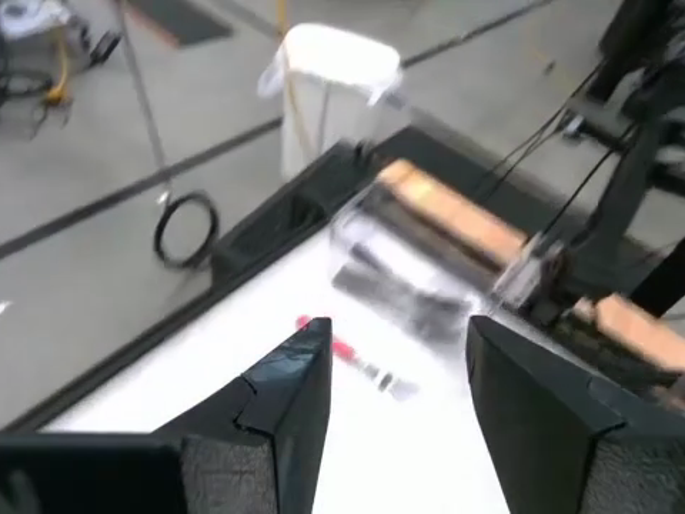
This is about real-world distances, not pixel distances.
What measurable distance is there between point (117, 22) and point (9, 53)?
723mm

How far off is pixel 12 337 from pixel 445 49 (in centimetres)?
328.6

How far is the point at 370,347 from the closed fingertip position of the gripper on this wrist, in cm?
54.8

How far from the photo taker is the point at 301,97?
1813 millimetres

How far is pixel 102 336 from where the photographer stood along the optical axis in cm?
151.2

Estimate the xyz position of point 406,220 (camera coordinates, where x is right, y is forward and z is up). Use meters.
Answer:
(0.112, 0.814, 0.064)

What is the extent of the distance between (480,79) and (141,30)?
2.282 metres

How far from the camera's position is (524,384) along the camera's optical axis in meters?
0.073

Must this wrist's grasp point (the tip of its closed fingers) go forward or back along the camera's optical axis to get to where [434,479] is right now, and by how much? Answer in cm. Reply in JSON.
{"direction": "forward", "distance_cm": 42.9}

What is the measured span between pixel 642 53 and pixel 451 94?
2208 mm

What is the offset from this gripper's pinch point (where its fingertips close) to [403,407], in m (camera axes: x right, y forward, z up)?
(0.067, 0.483, -0.174)

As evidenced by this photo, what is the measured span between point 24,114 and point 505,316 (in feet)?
8.023

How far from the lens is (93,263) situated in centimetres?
170.4

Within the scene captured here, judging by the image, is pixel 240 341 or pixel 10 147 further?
pixel 10 147

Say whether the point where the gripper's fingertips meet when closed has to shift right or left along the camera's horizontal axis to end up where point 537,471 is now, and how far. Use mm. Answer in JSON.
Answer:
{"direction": "right", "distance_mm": 18}

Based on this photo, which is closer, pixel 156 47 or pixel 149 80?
pixel 149 80

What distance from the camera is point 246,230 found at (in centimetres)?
113.1

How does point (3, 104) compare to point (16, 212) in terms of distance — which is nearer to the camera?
point (16, 212)

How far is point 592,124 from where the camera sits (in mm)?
945

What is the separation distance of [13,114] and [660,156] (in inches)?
102.88

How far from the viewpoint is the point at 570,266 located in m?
0.632

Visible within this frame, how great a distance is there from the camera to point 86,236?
178.7 centimetres

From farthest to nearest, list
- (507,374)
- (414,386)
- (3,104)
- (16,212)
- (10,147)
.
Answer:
(3,104) > (10,147) > (16,212) > (414,386) > (507,374)

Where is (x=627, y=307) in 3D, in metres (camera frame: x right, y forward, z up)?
(0.485, 0.771, -0.086)

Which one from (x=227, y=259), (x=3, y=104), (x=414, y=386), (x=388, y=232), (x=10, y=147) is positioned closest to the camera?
(x=414, y=386)

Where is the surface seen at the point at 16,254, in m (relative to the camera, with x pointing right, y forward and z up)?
(-1.180, 1.681, 0.008)

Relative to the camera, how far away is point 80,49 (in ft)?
8.708
